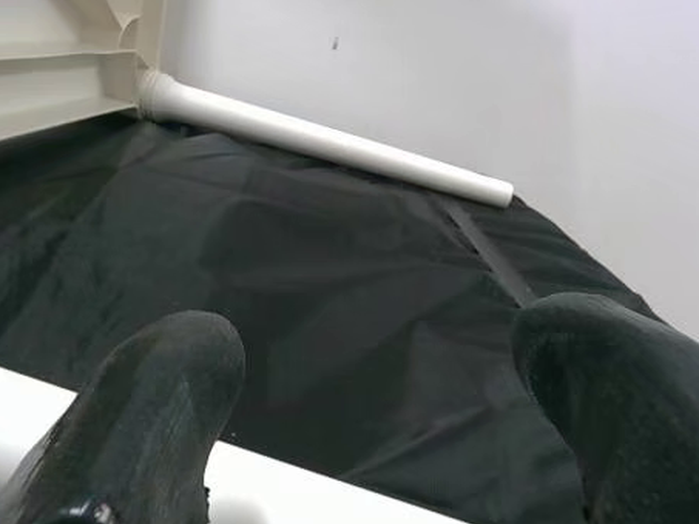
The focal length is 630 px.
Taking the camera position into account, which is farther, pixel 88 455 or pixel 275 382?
pixel 275 382

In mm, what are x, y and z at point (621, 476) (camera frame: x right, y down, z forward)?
(32, 25, 74)

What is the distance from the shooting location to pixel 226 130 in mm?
611

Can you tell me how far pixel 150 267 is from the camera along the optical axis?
309mm

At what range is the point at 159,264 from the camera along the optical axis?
31.4 cm

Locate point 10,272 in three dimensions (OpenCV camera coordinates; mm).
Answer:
(-151, 4, 272)

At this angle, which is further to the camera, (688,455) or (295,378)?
(295,378)

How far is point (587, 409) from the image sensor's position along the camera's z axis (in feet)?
0.274

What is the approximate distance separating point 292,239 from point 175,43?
414 millimetres

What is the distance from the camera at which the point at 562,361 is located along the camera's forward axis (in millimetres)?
91

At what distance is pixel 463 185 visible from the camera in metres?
0.617

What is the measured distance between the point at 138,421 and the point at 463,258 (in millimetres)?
395

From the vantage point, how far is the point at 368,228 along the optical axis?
1.492 ft

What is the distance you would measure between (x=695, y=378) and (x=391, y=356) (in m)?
0.214

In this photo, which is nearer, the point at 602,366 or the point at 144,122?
the point at 602,366

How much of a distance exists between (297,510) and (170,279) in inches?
6.84

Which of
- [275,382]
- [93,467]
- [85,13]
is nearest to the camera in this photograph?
[93,467]

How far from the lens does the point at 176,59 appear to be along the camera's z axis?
2.305 ft

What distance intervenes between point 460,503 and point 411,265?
0.715ft

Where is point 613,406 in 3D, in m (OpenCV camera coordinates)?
(0.032, 0.017, 0.077)

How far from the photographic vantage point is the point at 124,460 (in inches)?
2.40

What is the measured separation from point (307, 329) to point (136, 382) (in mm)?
217

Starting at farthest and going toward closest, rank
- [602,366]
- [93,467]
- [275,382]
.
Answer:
1. [275,382]
2. [602,366]
3. [93,467]
